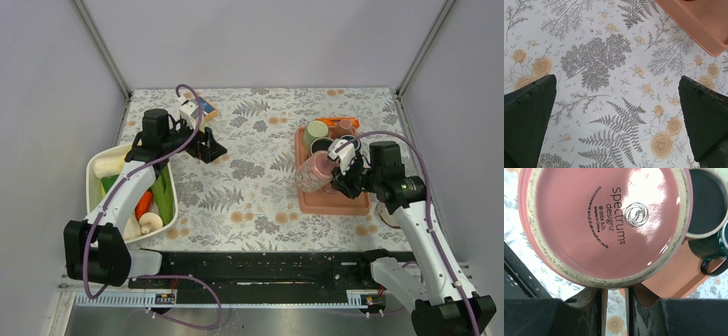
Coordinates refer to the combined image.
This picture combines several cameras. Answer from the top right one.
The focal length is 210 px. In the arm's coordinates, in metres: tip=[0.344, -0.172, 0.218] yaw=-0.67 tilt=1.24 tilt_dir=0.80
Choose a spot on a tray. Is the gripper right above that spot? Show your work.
Tray: pixel (703, 27)
Going straight down, the gripper lands at: (581, 108)
Error right in the picture ≈ 0.224 m
Error up in the picture ≈ 0.155 m
Picture right, in the arm's axes = (cos(yaw), sin(yaw)) = (cos(-0.67), sin(-0.67)) = (0.784, -0.621)
Picture up, in the arm's axes = (-sin(yaw), cos(yaw)) = (0.621, 0.784)
Move = error right × picture right + error up × picture up = 0.224 × (0.784, -0.621) + 0.155 × (0.621, 0.784) = (0.272, -0.018) m
Goal = tip + move = (0.344, -0.172) + (0.272, -0.018) = (0.616, -0.190) m
Length of the move = √(0.272² + (-0.018)²) = 0.273 m
Lined up (within 0.02 m)? 0.273 ≥ 0.02, so no
